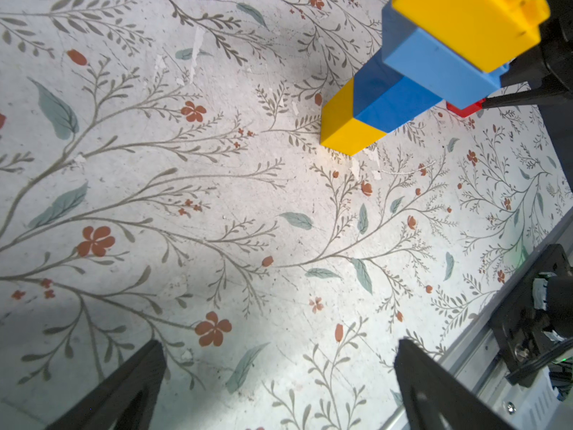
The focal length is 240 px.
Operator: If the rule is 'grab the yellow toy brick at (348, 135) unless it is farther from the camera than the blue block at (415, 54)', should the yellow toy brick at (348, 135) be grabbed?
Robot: no
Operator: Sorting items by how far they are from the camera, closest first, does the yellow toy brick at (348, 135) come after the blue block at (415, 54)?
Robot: yes
